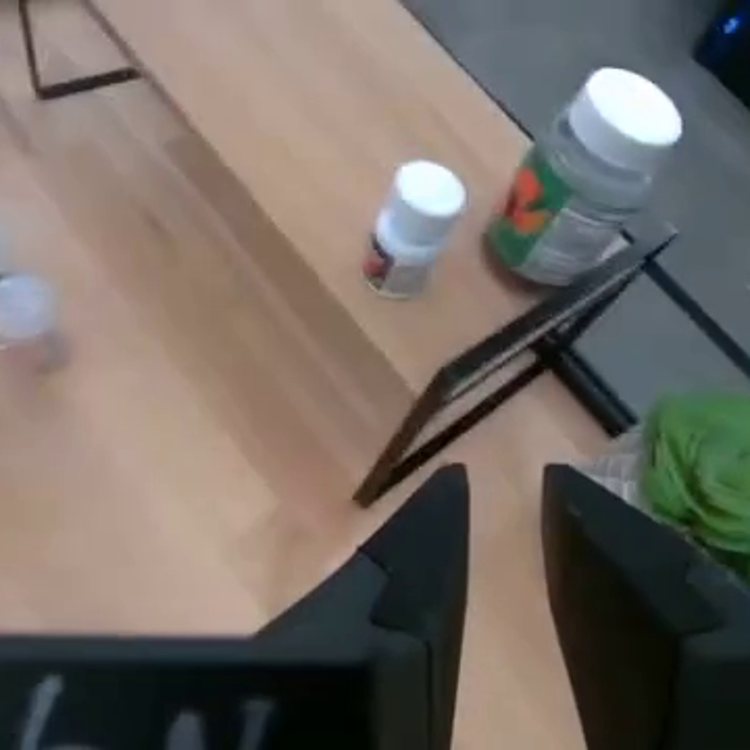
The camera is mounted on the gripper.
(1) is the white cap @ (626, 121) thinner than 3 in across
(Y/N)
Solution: Y
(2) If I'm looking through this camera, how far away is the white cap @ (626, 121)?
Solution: ~11.7 in
